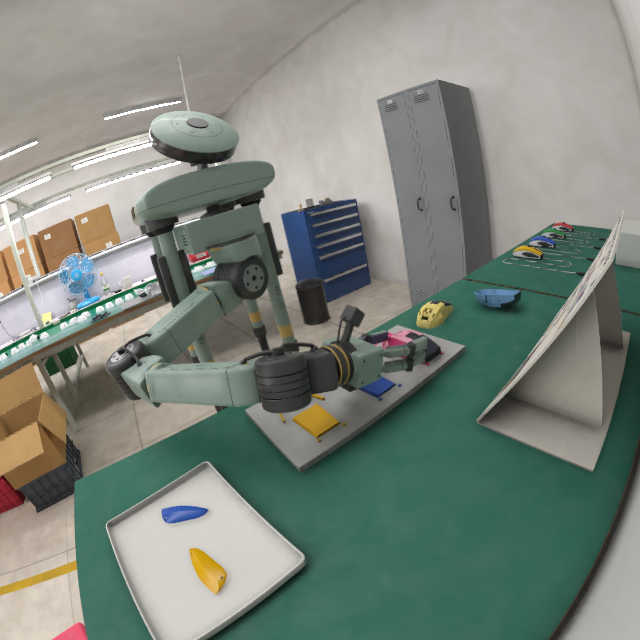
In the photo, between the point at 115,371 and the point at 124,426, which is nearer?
the point at 115,371

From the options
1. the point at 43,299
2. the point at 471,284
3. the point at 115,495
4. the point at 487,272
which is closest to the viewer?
the point at 115,495

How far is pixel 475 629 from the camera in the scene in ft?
0.575

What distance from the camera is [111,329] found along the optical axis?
436.5 centimetres

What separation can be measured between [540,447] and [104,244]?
5238mm

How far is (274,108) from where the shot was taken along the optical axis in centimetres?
393.8

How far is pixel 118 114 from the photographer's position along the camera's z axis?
10.917ft

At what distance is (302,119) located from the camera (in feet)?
11.792

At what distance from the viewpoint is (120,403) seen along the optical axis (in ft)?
7.408

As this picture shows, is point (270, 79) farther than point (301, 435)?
Yes

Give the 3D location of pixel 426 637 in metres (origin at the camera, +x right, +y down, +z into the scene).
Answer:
(0.096, 0.287, 0.183)

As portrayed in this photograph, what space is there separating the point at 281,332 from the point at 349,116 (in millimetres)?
2961

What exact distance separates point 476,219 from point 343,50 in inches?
90.24

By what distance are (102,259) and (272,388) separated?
2.880 meters

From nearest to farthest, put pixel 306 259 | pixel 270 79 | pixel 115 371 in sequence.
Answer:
1. pixel 115 371
2. pixel 306 259
3. pixel 270 79

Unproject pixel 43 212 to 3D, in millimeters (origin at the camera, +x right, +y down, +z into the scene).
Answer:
(-4691, -1824, 3921)

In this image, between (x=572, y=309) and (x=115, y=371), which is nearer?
(x=572, y=309)

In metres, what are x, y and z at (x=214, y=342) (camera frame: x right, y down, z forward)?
(-1.014, 0.216, 3.023)

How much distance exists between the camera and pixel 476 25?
1.519 metres

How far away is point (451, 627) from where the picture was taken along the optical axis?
0.609 ft

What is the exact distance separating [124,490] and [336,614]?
39.0cm

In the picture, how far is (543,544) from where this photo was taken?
0.749 feet

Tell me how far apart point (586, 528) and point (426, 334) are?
50.6 centimetres
